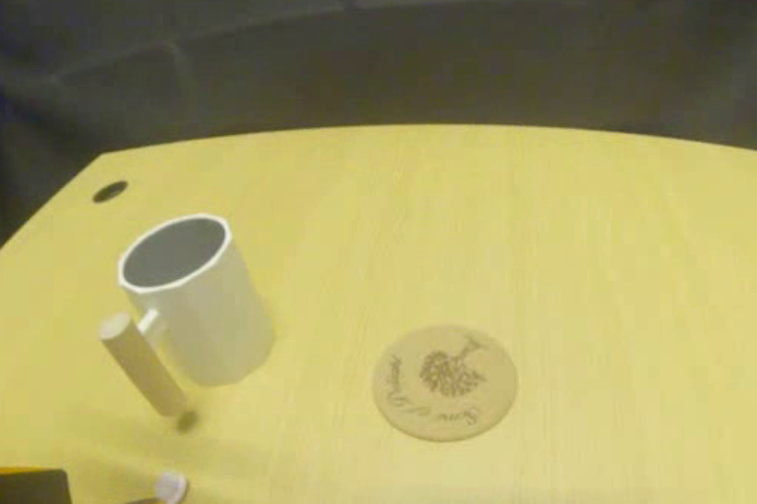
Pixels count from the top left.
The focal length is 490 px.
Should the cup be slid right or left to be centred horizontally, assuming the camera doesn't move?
Right.

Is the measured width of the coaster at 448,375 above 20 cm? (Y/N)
N.

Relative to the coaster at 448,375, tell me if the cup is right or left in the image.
Left.

